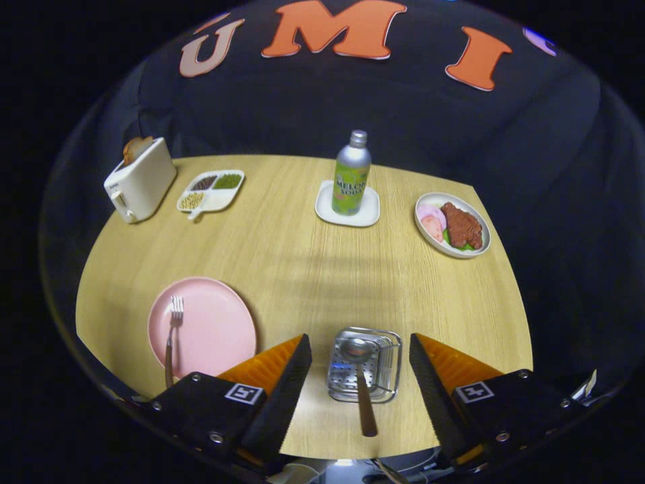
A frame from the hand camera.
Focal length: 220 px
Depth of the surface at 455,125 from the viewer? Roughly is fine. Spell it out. four hundred forty-four millimetres
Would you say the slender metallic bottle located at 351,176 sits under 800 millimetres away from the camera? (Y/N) Y
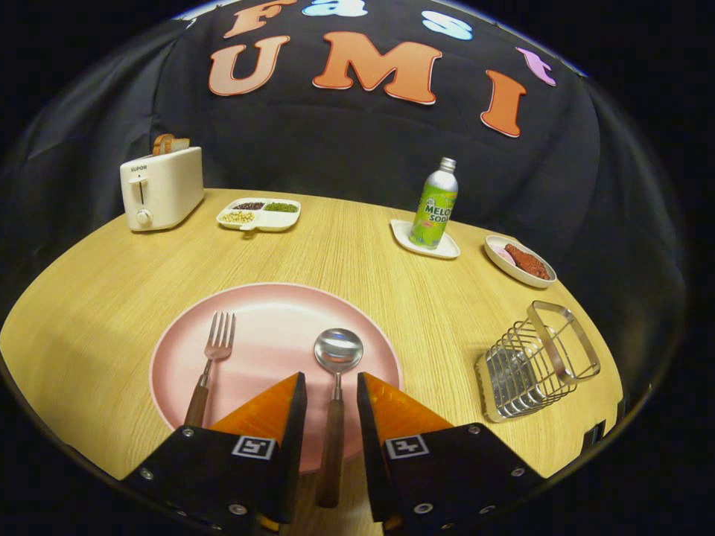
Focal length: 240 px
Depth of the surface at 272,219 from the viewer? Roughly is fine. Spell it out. four hundred twenty-one millimetres
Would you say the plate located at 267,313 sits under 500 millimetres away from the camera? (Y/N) Y
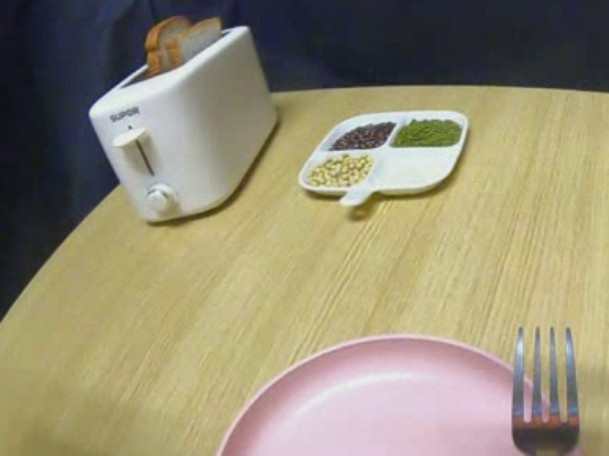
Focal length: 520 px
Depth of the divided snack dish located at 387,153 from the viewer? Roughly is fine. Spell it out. four hundred ninety-six millimetres
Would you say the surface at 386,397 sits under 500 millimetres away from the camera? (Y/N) Y
